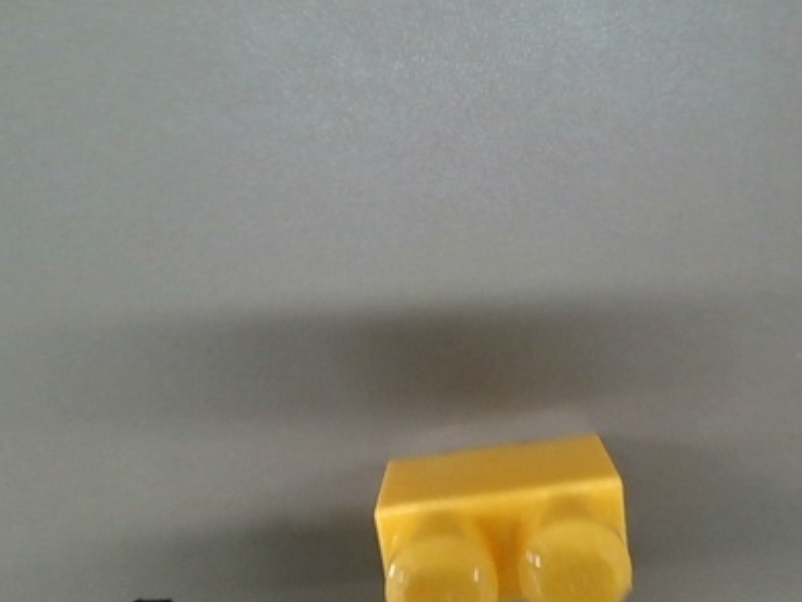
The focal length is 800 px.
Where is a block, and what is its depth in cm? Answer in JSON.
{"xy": [485, 529], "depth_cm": 20.0}
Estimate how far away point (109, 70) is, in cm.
20.7
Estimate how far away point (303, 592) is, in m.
0.231
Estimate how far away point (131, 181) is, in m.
0.212
